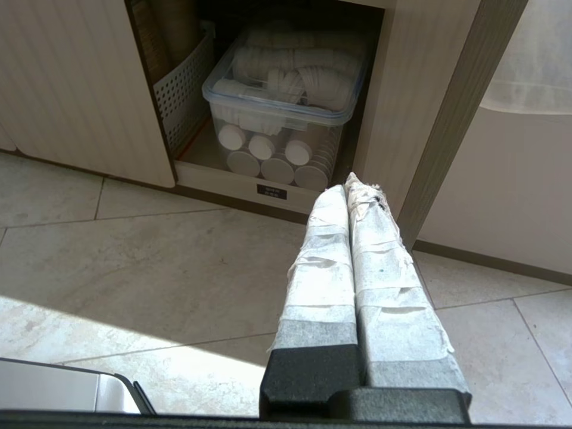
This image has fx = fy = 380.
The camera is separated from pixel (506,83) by five hundred fifty-nine millimetres.
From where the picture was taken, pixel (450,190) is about seven hundred forty millimetres away.
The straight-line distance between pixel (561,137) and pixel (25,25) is nine hundred thirty-nine millimetres.
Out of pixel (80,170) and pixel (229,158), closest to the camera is pixel (229,158).
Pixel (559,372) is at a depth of seven hundred nineteen millimetres.
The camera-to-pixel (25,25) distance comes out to seven hundred seven millimetres.
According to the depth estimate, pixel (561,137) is five hundred eighty-seven millimetres from the camera.
